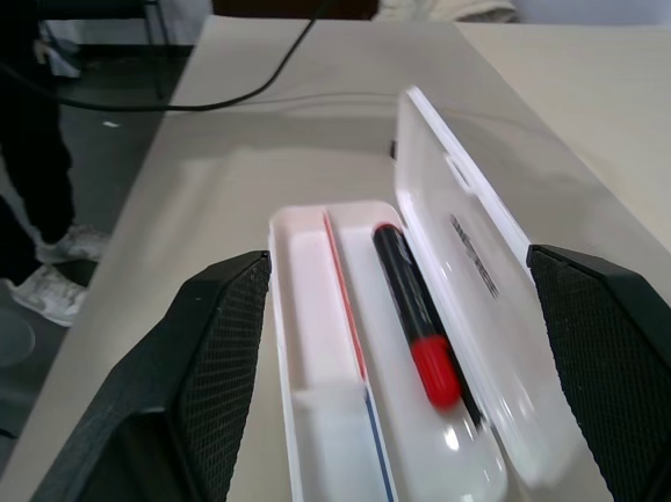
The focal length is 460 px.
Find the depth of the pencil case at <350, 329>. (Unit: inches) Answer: around 10.1 inches
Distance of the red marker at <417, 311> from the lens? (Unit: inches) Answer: around 9.7 inches
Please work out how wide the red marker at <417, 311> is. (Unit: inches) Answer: around 0.7 inches
